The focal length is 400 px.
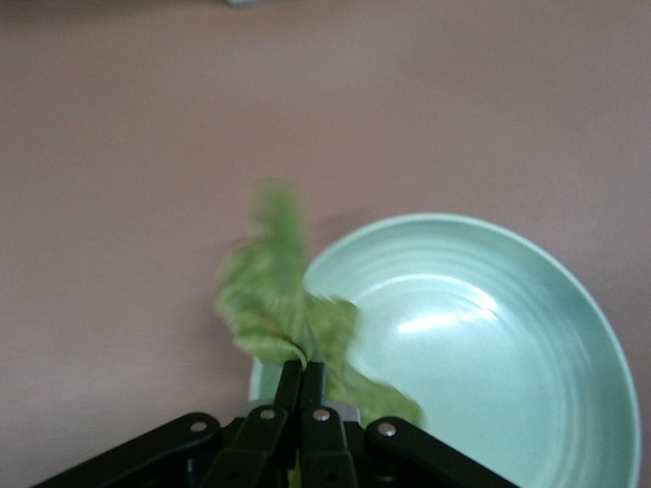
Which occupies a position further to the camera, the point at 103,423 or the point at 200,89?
the point at 200,89

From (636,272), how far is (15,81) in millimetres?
404

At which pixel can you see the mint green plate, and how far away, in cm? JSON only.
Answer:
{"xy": [488, 336], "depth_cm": 21.4}

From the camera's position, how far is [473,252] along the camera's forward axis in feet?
0.701

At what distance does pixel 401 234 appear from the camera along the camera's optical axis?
21.4cm

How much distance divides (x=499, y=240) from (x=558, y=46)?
0.577 ft

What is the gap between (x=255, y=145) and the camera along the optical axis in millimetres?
246

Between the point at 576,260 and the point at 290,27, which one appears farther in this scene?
the point at 290,27

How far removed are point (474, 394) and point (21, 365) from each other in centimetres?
23.8

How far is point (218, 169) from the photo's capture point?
241 mm

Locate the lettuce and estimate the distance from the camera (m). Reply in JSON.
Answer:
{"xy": [275, 301], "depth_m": 0.166}

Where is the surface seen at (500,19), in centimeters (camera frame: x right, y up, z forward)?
(12.7, 16.8, 28.7)

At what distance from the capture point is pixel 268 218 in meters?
0.191

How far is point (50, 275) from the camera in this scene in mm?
218

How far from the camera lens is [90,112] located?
248mm

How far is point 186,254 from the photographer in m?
0.225

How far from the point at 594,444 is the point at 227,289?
0.197 metres

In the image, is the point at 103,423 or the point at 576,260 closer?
the point at 103,423

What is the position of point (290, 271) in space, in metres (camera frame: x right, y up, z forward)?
(-0.017, -0.011, 0.180)
